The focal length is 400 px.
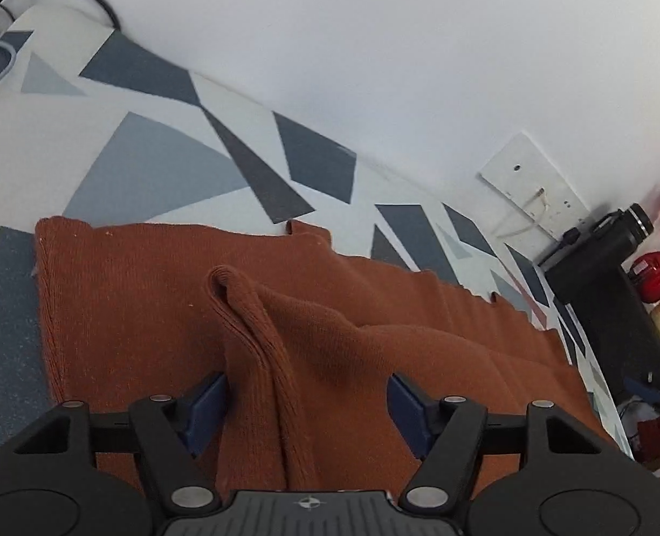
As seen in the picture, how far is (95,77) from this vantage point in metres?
0.252

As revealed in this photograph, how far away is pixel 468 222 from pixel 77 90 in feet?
1.694

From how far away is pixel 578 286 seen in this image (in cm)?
67.3

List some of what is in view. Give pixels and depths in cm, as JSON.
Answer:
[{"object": "partly folded rust knit sweater", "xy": [155, 306], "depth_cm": 16.5}]

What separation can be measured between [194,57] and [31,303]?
0.293 metres

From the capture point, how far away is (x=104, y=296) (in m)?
0.153

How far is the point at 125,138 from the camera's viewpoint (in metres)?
0.236

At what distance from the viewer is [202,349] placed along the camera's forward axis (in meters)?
0.165

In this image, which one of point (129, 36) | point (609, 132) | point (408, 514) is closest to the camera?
point (408, 514)

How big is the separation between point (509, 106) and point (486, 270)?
0.708 ft

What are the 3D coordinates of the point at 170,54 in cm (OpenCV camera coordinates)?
(-14.9, -20.6, 32.5)

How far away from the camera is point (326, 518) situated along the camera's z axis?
54 millimetres

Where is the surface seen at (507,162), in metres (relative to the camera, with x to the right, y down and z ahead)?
(0.253, -0.151, 0.522)

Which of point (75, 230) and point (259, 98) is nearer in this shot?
point (75, 230)

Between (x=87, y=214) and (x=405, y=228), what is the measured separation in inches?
11.74

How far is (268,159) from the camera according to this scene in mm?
321

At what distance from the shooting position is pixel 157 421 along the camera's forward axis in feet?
0.275

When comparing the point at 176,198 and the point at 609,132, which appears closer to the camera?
the point at 176,198
